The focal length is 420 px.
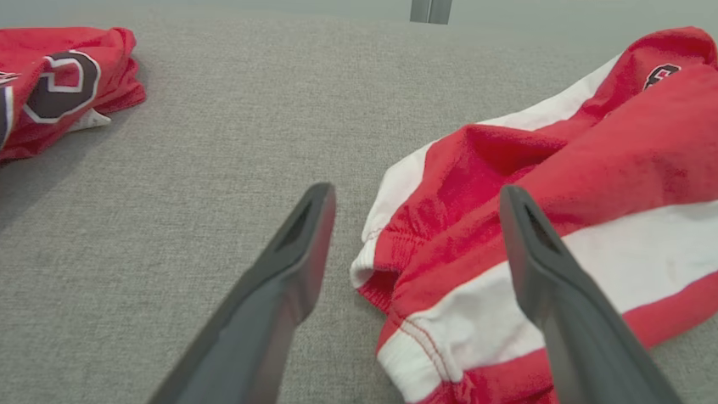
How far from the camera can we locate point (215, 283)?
0.192 m

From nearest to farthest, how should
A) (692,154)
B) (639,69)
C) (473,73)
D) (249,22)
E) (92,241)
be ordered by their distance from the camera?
(692,154) → (92,241) → (639,69) → (473,73) → (249,22)

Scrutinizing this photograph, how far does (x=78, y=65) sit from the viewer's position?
0.225 meters

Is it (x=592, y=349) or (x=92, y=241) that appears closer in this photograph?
(x=592, y=349)

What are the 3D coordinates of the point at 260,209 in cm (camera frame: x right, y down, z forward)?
(-5.0, 0.3, 21.9)

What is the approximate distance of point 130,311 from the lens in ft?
0.602

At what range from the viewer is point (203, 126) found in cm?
26.3

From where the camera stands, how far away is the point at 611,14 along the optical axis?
28.45 inches

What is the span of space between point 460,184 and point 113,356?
6.47 inches

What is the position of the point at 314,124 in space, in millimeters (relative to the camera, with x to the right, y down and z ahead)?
(-28, -50, 268)

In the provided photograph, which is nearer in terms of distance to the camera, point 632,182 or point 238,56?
point 632,182

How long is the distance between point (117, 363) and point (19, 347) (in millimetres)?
40

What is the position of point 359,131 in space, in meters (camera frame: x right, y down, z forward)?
(0.001, -0.045, 0.264)

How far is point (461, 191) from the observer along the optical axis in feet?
0.676

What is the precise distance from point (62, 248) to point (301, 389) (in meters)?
0.130

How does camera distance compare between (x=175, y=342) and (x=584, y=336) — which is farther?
(x=175, y=342)

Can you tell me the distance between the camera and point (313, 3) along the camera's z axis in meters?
0.707

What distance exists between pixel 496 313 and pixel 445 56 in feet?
0.887

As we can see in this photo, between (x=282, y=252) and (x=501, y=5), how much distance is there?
2.561 ft

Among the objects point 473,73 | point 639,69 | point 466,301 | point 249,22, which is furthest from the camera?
point 249,22

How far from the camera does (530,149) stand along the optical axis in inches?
8.53

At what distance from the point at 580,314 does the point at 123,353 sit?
17.1cm

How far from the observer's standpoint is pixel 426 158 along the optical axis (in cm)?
20.2
